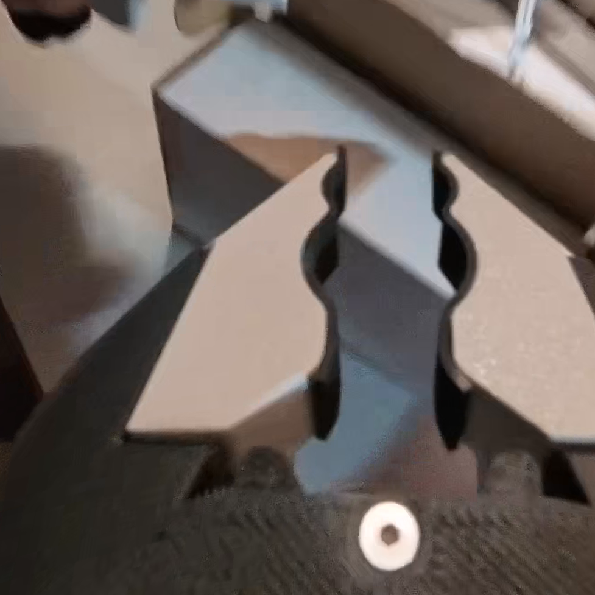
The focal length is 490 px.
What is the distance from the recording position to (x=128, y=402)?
0.076m

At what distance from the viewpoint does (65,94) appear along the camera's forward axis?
0.275m

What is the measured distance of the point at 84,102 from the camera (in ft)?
0.907

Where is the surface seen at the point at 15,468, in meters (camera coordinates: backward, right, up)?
(-0.072, -0.032, -0.019)

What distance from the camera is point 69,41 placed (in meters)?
0.295

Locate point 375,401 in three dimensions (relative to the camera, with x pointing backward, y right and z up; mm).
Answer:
(-236, 39, -44)

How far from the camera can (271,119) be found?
0.163 meters

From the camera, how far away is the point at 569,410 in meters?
0.064

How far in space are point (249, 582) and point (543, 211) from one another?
0.164m

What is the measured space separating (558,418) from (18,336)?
201 millimetres

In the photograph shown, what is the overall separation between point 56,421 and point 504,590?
2.28 inches

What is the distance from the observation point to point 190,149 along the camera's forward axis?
0.580 ft

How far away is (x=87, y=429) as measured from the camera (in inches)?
2.94

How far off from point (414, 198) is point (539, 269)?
0.285 ft

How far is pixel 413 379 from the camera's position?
9.10 inches

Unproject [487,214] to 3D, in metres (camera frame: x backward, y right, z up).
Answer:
(-0.096, 0.040, 0.018)
